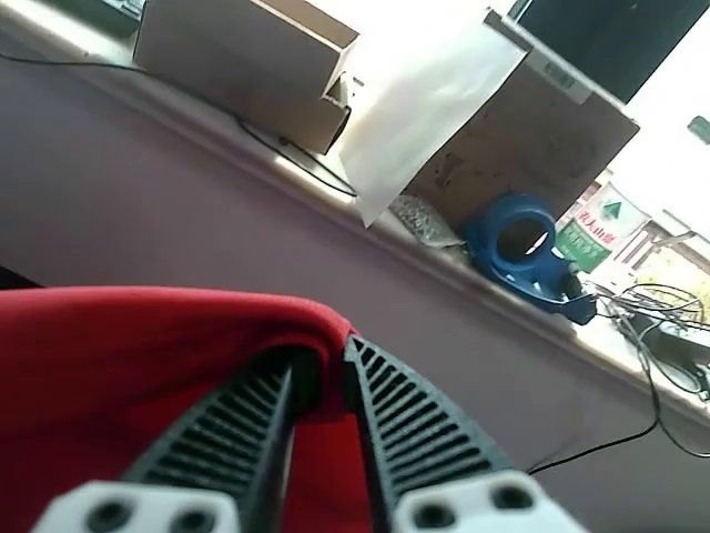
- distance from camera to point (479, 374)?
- 22.5 inches
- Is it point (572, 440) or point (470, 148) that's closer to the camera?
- Point (470, 148)
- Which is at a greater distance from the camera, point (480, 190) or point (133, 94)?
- Point (480, 190)
